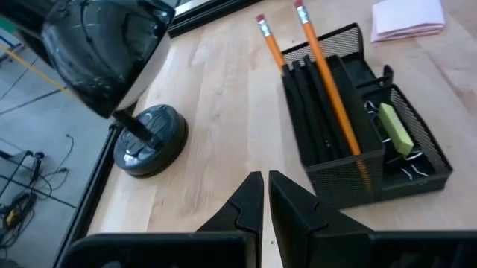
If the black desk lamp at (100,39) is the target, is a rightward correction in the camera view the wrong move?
yes

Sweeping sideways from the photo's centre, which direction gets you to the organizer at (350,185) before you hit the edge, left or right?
right

